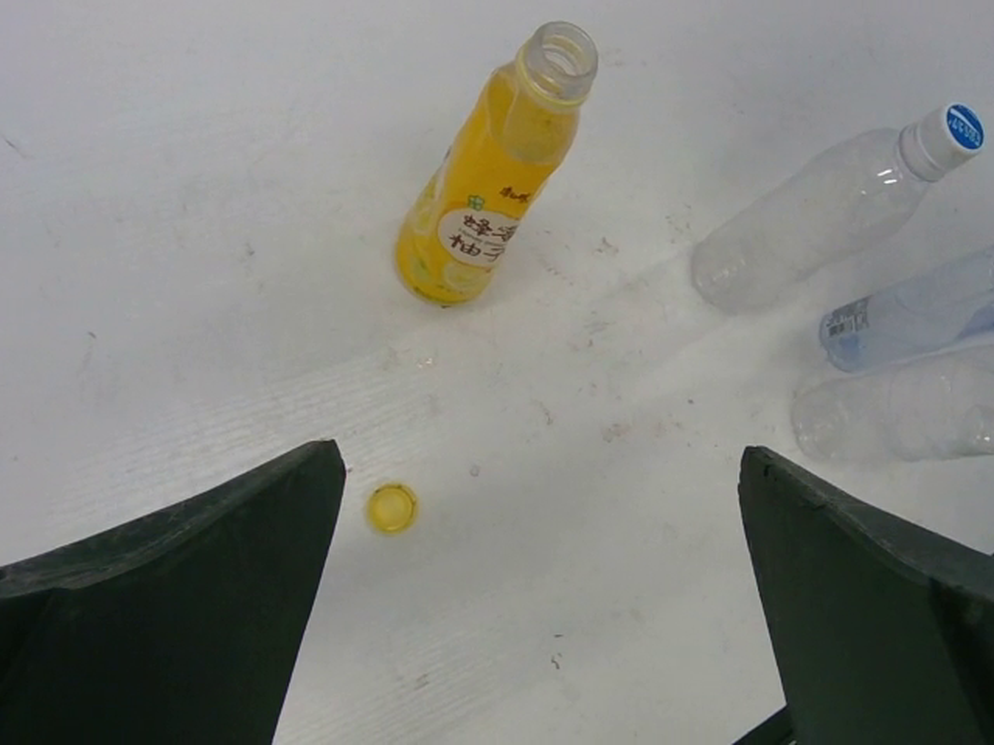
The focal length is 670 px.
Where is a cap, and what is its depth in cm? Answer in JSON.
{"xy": [941, 140], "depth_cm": 32.2}
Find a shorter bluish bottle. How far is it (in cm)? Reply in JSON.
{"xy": [983, 294], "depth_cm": 41.3}
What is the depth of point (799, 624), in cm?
11.2
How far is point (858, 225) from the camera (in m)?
0.377
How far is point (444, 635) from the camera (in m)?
0.404
